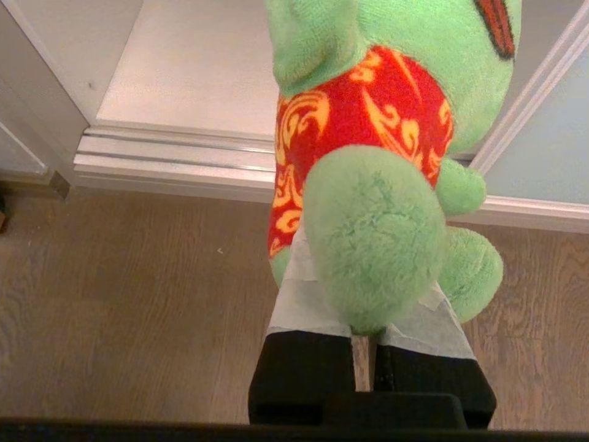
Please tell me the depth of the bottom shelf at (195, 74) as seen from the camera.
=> 83.8 cm.
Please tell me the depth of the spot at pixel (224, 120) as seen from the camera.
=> 79.1 cm.
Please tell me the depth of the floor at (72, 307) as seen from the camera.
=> 71.3 cm.
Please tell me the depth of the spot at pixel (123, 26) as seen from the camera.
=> 84.9 cm.
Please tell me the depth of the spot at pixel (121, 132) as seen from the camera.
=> 78.2 cm.
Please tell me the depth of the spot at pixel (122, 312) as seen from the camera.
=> 70.9 cm.
